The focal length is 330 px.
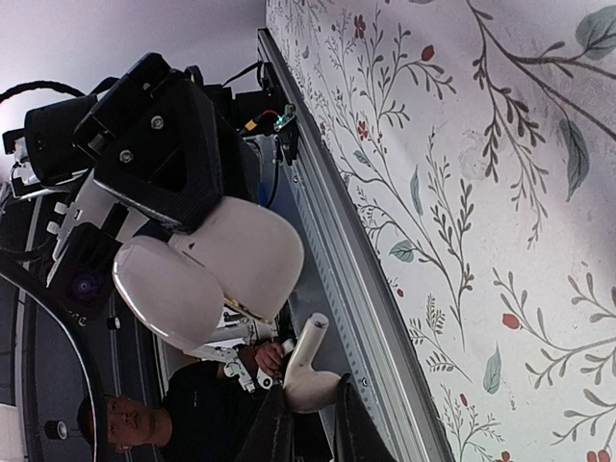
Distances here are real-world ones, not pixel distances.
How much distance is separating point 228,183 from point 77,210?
0.11m

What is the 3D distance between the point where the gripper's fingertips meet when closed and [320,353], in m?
0.47

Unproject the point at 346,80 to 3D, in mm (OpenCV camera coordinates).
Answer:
(30, -117, 239)

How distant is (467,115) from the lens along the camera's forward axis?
0.13 meters

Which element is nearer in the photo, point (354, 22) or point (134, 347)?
point (354, 22)

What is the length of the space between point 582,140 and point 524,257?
5.3 centimetres

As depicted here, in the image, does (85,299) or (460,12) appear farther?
(85,299)

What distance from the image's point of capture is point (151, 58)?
138mm

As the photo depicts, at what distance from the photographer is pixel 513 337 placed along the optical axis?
120mm

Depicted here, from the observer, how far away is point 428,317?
190 millimetres

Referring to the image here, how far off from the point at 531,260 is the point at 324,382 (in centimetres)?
9.0

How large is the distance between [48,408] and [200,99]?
316.6cm

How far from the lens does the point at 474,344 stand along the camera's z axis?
14.7 centimetres

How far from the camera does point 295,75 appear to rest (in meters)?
0.37

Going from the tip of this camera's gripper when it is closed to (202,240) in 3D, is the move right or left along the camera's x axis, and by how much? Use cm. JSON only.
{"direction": "left", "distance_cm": 3.5}

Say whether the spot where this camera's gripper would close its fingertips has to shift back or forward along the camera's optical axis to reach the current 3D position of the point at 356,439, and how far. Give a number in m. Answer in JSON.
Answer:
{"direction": "back", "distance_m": 0.031}

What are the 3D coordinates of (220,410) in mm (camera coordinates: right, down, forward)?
(-279, 572, 907)

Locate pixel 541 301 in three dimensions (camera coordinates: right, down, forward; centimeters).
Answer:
(9.0, 2.8, 10.3)

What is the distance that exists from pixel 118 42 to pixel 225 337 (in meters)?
0.93

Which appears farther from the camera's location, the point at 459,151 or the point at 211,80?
the point at 211,80

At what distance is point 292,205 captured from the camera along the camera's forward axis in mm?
516

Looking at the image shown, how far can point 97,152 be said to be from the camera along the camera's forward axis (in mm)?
145

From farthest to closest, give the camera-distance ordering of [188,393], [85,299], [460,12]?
[188,393]
[85,299]
[460,12]

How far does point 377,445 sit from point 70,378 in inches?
129.33

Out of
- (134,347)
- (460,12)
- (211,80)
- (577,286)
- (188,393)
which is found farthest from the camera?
(134,347)

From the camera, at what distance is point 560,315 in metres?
0.09

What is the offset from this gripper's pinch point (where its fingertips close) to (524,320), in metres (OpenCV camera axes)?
(0.088, -0.015, 0.020)
